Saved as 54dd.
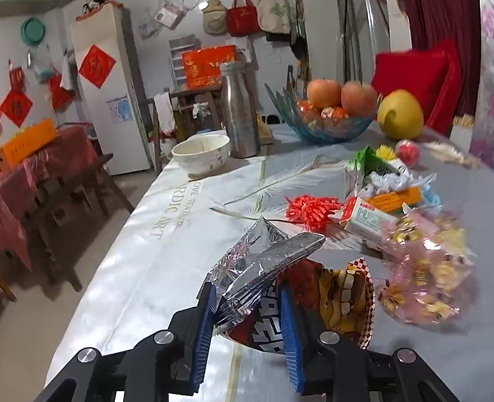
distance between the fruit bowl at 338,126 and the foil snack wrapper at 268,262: 49.2 cm
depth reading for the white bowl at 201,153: 45.1 cm
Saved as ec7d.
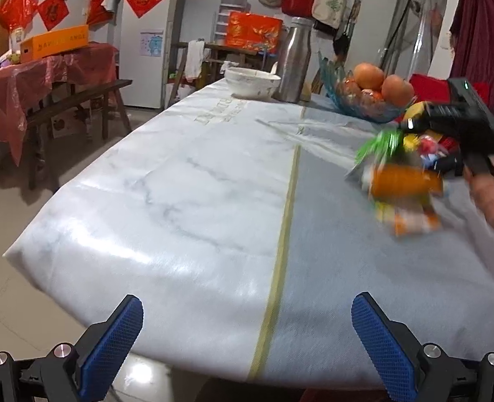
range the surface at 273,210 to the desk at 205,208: 5.6 cm
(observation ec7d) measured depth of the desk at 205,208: 20.3 cm
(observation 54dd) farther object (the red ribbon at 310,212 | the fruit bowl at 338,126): The fruit bowl
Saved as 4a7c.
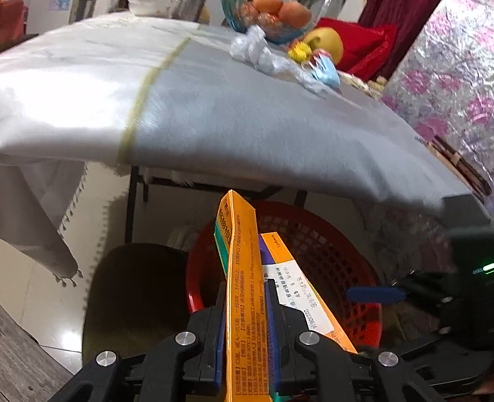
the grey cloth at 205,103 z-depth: 15.0 cm
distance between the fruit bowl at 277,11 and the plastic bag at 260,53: 42.4 cm
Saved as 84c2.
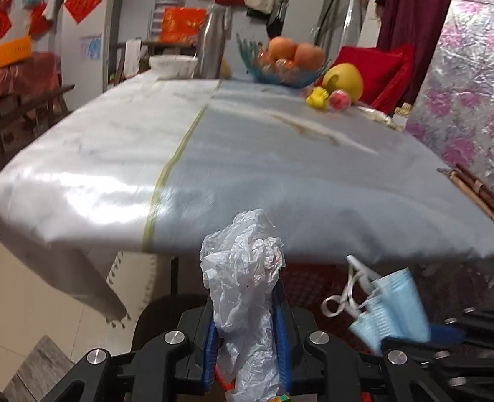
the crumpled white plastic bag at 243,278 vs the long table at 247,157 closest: The crumpled white plastic bag
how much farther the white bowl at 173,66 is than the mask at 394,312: 35.9 cm
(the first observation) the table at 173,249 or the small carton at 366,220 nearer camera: The small carton
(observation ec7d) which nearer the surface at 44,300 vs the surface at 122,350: The surface at 122,350
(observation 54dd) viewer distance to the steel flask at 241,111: 51.4 cm
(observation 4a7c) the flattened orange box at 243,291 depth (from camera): 9.8 cm
